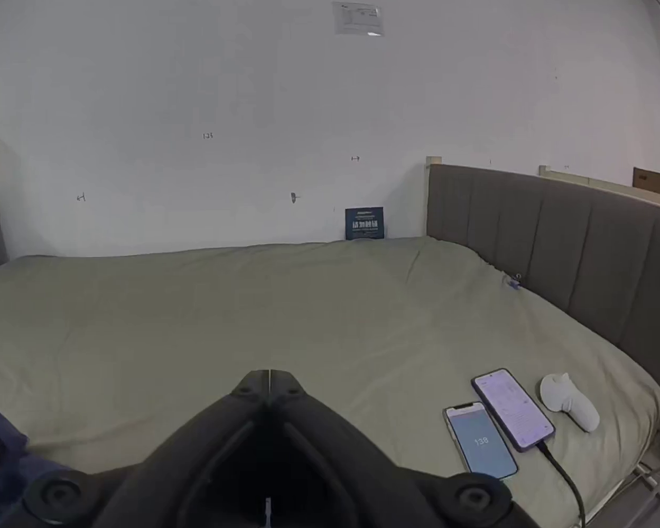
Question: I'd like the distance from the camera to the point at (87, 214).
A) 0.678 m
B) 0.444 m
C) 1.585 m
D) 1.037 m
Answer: D

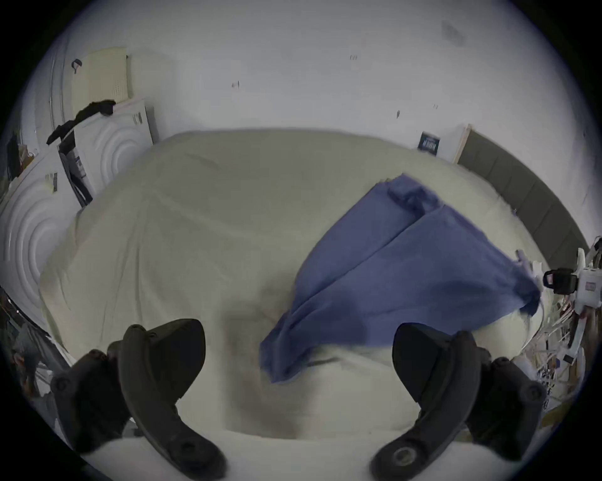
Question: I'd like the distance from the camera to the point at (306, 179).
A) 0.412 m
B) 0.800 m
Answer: A

